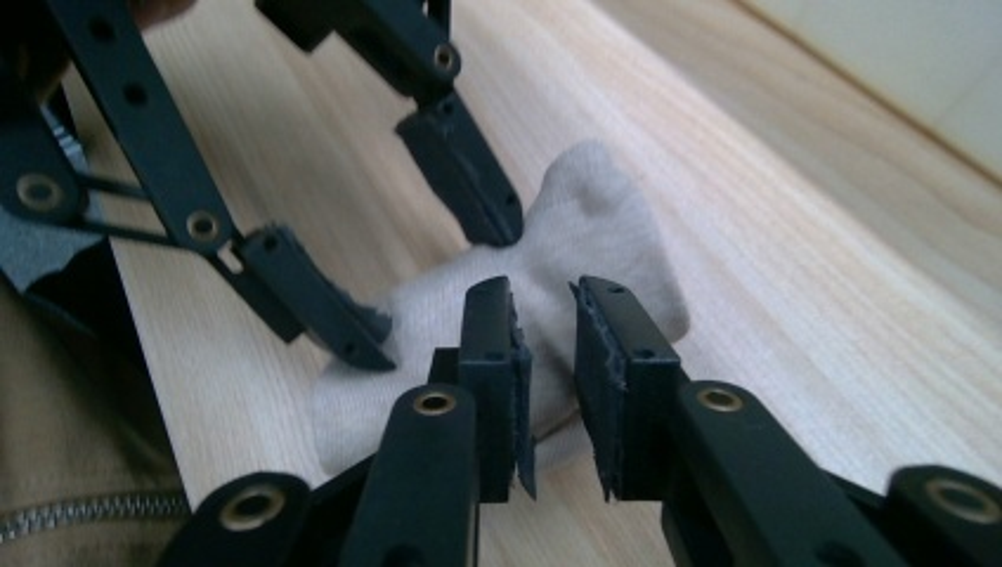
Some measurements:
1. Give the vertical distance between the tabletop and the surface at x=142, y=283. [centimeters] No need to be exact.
0
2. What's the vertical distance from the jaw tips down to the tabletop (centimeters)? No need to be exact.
3
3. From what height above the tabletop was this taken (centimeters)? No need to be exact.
14
